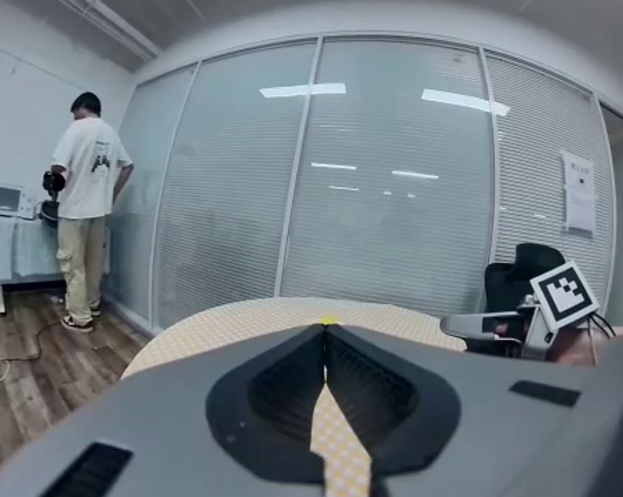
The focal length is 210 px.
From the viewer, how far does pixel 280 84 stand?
1.09m

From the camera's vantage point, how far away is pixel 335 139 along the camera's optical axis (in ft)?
3.37

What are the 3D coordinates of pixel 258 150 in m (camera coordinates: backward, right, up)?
(-1.137, -0.321, 0.579)

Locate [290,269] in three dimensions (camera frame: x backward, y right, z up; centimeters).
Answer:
(-112.2, -11.5, -11.3)

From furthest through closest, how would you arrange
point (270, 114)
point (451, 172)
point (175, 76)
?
point (175, 76) → point (270, 114) → point (451, 172)

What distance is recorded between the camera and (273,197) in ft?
3.69

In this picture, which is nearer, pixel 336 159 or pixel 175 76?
pixel 336 159

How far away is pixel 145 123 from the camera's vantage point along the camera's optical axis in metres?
1.41

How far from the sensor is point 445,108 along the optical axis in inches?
33.86

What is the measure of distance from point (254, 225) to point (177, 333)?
782 millimetres

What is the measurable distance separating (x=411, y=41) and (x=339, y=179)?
3.528 ft

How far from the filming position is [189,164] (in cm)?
126.8

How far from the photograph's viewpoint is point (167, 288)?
135.5 cm

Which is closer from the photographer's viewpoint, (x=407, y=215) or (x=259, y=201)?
(x=407, y=215)

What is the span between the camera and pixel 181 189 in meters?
1.29

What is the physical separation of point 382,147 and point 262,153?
0.68 metres

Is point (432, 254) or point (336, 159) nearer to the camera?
point (432, 254)

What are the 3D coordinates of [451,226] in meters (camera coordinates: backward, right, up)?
(-0.906, 0.693, 0.097)

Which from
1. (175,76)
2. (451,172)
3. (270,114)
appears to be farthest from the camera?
(175,76)

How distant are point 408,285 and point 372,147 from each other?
0.73 m

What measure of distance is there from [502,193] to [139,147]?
2.67 m

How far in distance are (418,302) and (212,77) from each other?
2.07 meters

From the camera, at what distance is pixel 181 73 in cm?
130.7
